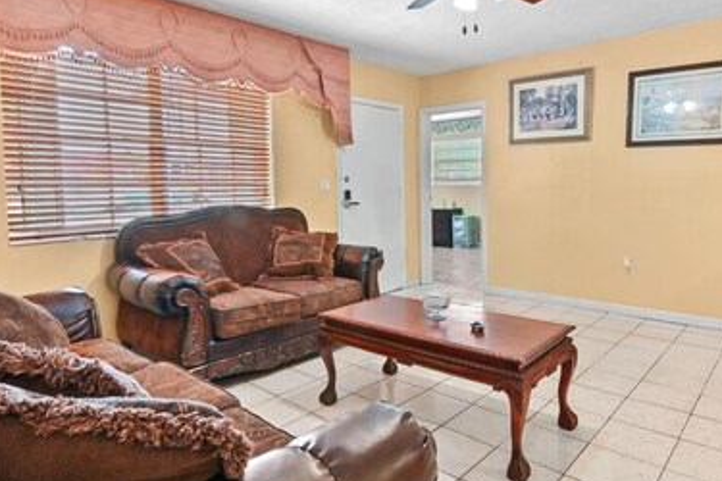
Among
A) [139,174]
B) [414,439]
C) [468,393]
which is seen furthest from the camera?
[139,174]

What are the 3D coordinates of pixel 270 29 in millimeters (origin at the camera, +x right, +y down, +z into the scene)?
(-653, -1571, 3504)

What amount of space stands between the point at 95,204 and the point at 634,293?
401cm

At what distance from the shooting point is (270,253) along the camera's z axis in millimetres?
3571

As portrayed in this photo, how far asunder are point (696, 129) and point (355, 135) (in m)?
2.81

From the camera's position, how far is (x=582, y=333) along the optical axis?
139 inches

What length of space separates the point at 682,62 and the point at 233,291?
12.0ft

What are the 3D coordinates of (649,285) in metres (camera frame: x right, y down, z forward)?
(2.35, 0.35, 3.77)

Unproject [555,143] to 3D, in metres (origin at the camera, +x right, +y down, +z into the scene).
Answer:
(1.78, -0.90, 4.20)

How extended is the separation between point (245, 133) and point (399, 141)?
5.86 feet

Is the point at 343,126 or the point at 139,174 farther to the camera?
the point at 343,126

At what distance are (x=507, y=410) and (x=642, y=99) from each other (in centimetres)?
278

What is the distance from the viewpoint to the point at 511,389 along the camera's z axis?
6.08ft

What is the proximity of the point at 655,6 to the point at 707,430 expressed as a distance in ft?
8.62

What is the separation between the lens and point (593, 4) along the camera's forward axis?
299 centimetres

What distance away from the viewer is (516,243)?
458 cm

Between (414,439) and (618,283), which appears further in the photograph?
(618,283)

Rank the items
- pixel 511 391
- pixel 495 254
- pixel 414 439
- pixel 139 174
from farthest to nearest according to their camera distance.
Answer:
pixel 495 254
pixel 139 174
pixel 511 391
pixel 414 439

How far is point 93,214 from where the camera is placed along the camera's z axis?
118 inches

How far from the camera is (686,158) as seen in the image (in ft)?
11.4

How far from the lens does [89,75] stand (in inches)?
114

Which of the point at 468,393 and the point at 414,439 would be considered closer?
the point at 414,439

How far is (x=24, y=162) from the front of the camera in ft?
8.95
